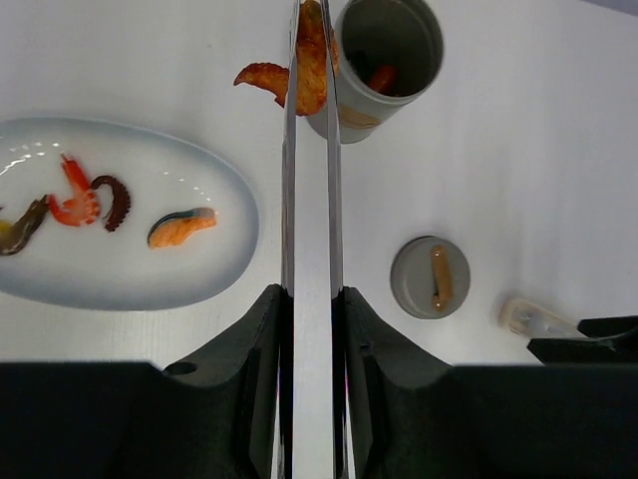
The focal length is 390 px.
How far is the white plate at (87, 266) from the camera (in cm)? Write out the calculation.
Physical size ≈ 19.3 cm
Edge pixels: (129, 127), (129, 309)
Apparent size = 309 - 127 = 182 px
Distance from the camera = focal length · physical size / apparent size = 390 · 19.3 / 182 = 41.4 cm
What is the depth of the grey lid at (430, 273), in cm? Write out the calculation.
Physical size ≈ 10.3 cm
Edge pixels: (430, 237), (430, 317)
Apparent size = 317 - 237 = 80 px
Distance from the camera = focal length · physical size / apparent size = 390 · 10.3 / 80 = 50.2 cm
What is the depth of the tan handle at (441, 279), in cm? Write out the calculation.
Physical size ≈ 8.1 cm
Edge pixels: (440, 245), (443, 309)
Apparent size = √((443 - 440)² + (309 - 245)²) = 64 px
Distance from the camera = focal length · physical size / apparent size = 390 · 8.1 / 64 = 49.4 cm
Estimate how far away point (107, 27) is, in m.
0.428
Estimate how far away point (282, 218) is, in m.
0.463
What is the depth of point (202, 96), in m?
0.452
